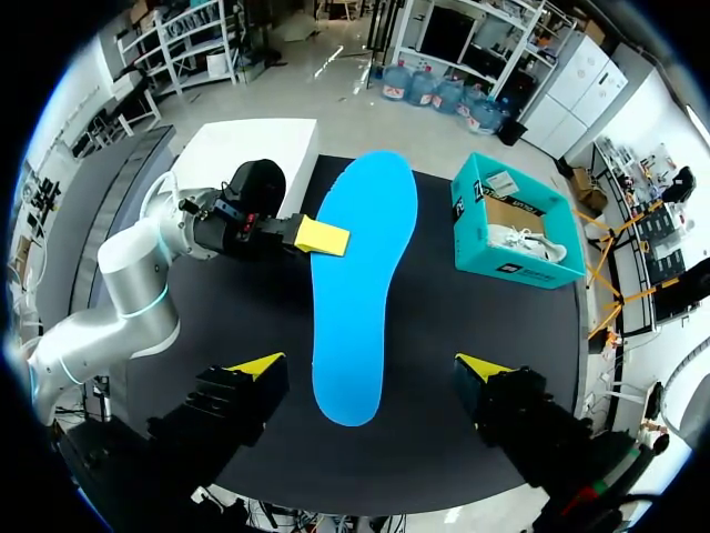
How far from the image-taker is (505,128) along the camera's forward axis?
6.463 ft

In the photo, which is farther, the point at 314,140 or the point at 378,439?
the point at 314,140

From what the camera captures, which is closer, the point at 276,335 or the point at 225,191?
the point at 225,191

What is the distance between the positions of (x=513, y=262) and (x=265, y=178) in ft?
1.721

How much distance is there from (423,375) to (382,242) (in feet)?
1.329

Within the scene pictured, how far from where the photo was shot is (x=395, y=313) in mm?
518

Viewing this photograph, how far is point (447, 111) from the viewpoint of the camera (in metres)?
1.984

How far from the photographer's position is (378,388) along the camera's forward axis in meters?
0.170

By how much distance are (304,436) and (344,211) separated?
475 millimetres

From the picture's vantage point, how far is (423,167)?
5.550ft

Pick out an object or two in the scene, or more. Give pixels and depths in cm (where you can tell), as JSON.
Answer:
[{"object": "insole", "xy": [361, 301], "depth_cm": 18.1}, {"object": "shoebox", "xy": [488, 217]}]

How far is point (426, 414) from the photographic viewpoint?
455 mm

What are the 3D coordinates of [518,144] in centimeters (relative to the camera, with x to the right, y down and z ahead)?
(180.5, -157.5, 212.1)

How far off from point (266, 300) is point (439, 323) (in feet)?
1.320

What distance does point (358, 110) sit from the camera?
1.827m

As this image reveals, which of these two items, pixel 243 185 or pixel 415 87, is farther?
pixel 415 87

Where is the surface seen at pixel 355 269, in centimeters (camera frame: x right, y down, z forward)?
(-1.3, -0.3, 18.6)

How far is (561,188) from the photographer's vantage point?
6.696 feet
